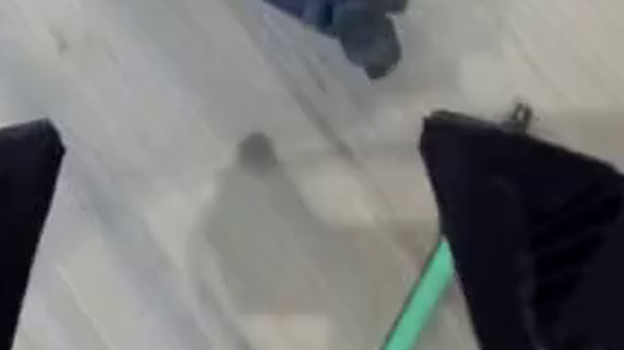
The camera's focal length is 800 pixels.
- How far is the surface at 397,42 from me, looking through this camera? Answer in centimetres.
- 35.5 cm
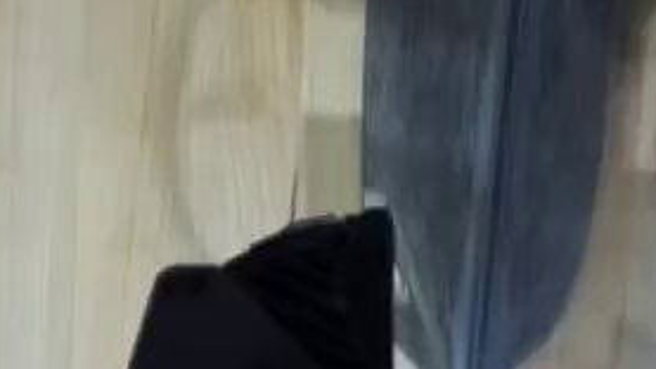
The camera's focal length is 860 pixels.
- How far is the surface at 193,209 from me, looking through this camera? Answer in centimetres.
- 36.3 cm
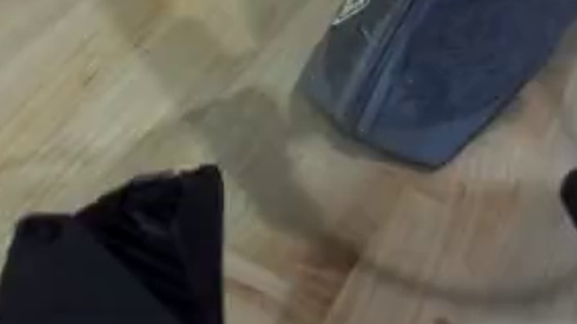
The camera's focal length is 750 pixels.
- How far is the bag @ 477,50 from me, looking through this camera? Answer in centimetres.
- 32.1 cm
